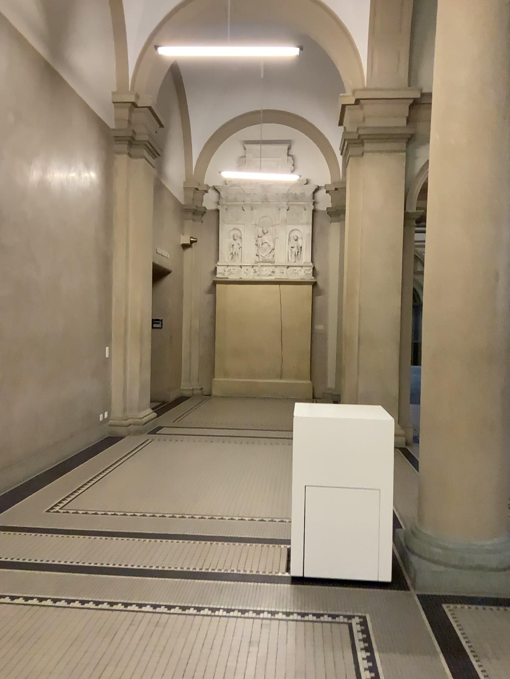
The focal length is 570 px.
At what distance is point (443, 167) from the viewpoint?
135 inches

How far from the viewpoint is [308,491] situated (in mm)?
3400

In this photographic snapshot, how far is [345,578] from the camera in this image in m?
3.37

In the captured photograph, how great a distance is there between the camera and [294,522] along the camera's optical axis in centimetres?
341

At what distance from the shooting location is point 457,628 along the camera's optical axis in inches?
113

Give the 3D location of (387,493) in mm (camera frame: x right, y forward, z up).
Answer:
(784, 3367, -929)

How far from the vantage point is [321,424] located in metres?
3.41

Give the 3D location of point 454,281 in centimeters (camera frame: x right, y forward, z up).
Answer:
(119, 341, 34)

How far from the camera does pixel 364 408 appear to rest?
140 inches

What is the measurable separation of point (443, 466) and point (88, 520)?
2.65m

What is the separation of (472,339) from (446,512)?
1.07 meters

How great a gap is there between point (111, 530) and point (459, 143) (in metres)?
3.52

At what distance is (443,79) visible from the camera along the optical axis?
3465 millimetres

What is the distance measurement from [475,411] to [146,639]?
2193 mm

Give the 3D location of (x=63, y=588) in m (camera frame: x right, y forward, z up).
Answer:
(-1.09, 3.22, -1.43)

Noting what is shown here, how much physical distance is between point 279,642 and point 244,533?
4.72ft

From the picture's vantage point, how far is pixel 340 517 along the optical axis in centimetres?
339
